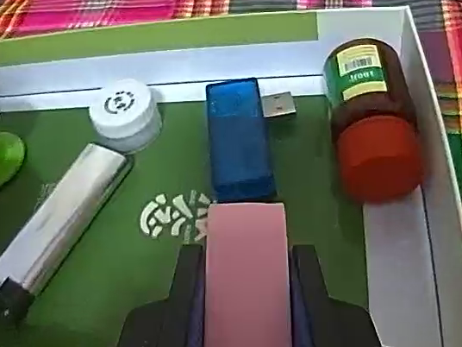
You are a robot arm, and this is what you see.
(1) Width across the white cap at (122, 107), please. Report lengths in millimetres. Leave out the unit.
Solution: 27
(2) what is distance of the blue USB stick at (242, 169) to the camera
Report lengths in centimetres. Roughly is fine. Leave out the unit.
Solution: 18
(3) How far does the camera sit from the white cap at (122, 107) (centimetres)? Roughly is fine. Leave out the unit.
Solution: 21
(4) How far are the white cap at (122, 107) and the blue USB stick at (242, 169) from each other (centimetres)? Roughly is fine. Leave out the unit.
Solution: 6
